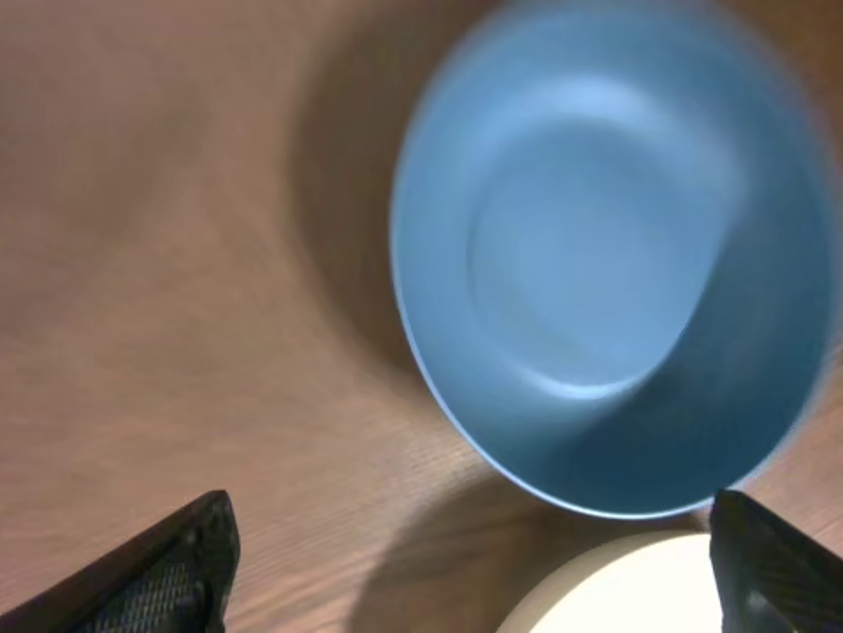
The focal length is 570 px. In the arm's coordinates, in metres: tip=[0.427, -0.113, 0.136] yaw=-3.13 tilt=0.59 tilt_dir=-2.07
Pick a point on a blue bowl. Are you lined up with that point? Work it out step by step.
Blue bowl: pixel (617, 264)
Spot straight below the gripper: (350, 425)
Offset right in the picture ≈ 0.126 m
Offset up in the picture ≈ 0.074 m
Picture right, in the arm's axes = (cos(yaw), sin(yaw)) = (cos(-3.13), sin(-3.13)) = (-1.000, -0.012)
Picture up, in the arm's axes = (-sin(yaw), cos(yaw)) = (0.012, -1.000)
Move = offset right · picture right + offset up · picture up = 0.126 · (-1.000, -0.012) + 0.074 · (0.012, -1.000) = (-0.125, -0.076) m
Target = tip + move = (0.427, -0.113) + (-0.125, -0.076) = (0.302, -0.189) m
Length of the move = √((-0.125)² + (-0.076)²) = 0.146 m
Lined up (within 0.02 m)? 0.146 ≥ 0.02, so no
